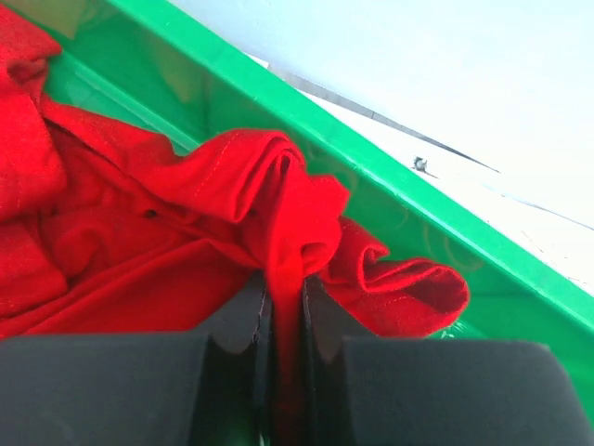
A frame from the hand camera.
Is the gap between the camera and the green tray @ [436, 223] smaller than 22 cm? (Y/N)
Y
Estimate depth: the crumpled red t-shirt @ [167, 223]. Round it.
0.14 m
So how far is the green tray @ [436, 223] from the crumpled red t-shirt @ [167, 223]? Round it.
0.10 m
